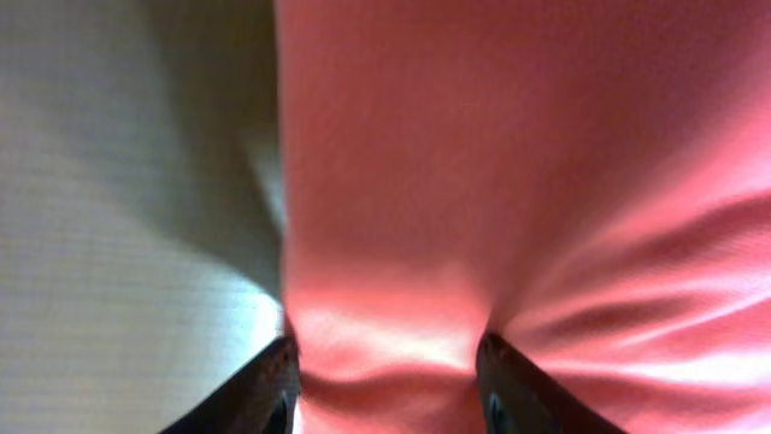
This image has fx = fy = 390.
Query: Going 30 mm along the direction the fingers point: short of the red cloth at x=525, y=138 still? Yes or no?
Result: no
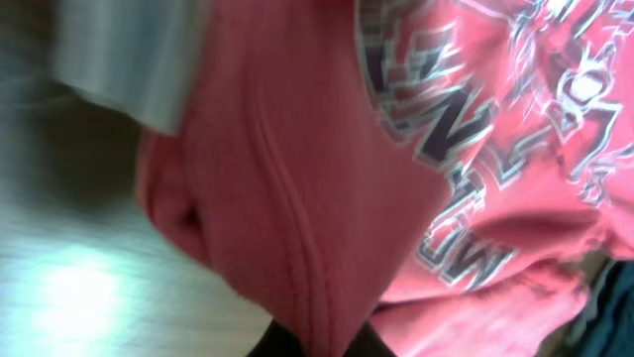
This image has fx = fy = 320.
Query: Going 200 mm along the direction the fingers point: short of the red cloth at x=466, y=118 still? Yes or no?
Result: no
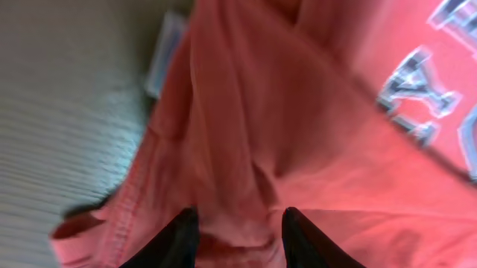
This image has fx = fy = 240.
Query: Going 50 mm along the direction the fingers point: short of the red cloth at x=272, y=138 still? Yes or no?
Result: no
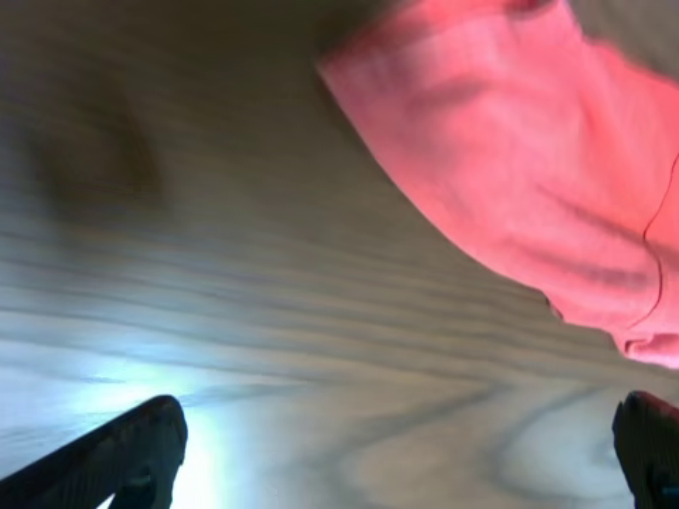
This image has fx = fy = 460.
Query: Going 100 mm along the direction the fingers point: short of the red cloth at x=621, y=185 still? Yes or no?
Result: yes
